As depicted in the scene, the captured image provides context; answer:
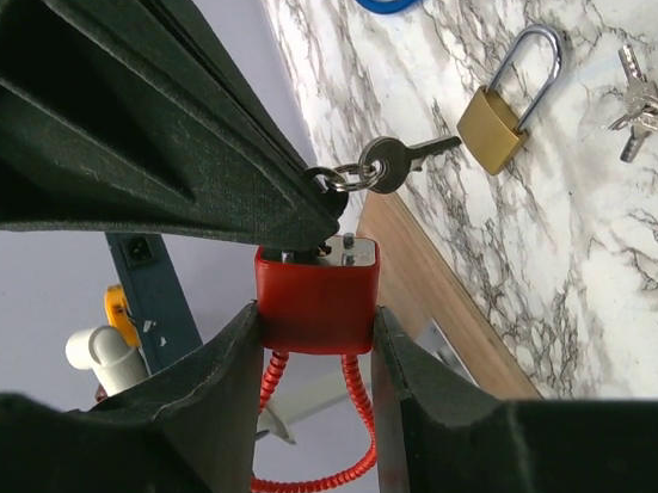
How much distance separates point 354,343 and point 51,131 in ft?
0.296

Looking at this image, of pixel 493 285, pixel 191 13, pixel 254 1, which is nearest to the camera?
pixel 191 13

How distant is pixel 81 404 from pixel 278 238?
2.123 ft

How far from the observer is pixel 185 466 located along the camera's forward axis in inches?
2.59

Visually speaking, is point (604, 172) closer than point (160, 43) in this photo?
No

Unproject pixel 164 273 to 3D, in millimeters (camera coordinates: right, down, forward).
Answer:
(-140, 23, 401)

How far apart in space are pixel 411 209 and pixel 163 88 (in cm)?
46.2

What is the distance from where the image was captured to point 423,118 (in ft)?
1.517

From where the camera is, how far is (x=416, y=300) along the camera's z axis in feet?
1.871

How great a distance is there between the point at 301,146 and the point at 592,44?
521 mm

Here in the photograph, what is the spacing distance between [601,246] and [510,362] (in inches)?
6.70

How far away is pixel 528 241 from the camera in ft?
1.271

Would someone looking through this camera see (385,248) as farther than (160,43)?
Yes

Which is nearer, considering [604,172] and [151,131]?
[151,131]

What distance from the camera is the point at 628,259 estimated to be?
30.8 cm

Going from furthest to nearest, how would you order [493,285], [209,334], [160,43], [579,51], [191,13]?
[209,334]
[493,285]
[579,51]
[191,13]
[160,43]

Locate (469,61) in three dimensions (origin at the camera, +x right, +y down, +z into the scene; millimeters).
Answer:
(116, -152, 383)

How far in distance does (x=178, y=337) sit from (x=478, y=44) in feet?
1.086

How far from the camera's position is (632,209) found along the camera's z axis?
294 mm

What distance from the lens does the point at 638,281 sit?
306mm

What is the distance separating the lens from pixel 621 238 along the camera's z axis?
30.7 cm

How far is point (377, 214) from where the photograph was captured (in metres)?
0.589

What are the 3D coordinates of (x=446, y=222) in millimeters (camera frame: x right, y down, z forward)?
(122, -25, 484)
